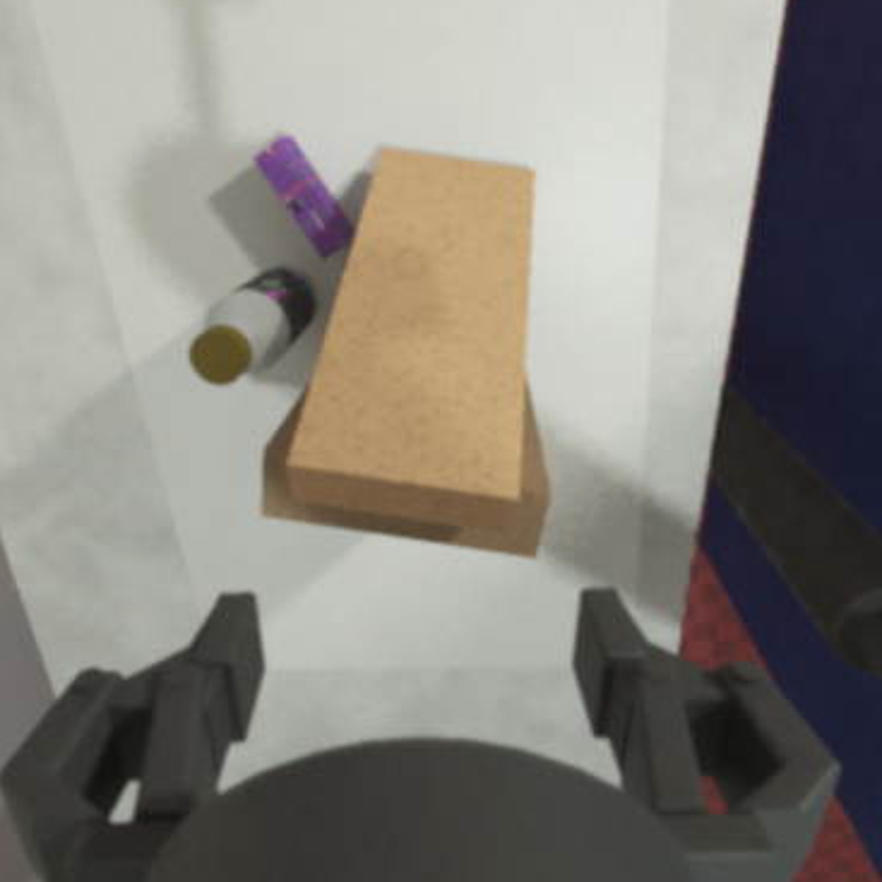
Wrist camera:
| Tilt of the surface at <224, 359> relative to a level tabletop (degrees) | 0 |
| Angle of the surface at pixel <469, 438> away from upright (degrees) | 30 |
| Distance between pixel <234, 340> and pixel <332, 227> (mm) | 121 |
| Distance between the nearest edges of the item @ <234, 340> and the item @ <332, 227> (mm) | 23 |
